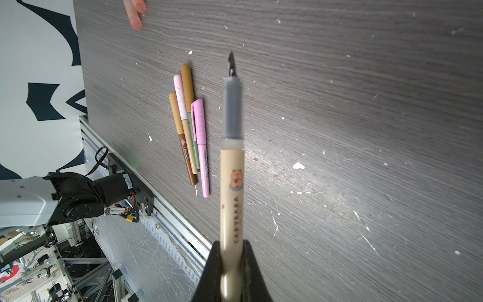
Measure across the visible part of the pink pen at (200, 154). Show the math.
Physical size ≈ 13.6 cm
Opposite edges: (196, 100), (204, 197)
Size in the image = √((204 - 196)² + (197 - 100)²) = 97 px
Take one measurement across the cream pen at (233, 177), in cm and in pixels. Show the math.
Physical size ≈ 1.0 cm
Opposite edges: (220, 177), (243, 177)
Size in the image = 243 - 220 = 23 px
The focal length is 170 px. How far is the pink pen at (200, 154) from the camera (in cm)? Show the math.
Distance from the camera = focal length · physical size / size in the image = 170 · 13.6 / 97 = 23.8 cm
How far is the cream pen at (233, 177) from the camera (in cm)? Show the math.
Distance from the camera = focal length · physical size / size in the image = 170 · 1.0 / 23 = 7.4 cm
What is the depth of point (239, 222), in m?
0.076
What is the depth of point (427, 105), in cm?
11.7
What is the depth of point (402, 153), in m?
0.129
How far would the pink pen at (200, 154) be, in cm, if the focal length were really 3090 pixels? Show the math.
Distance from the camera = focal length · physical size / size in the image = 3090 · 13.6 / 97 = 433.2 cm
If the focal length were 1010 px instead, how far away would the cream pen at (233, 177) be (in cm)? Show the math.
Distance from the camera = focal length · physical size / size in the image = 1010 · 1.0 / 23 = 43.9 cm
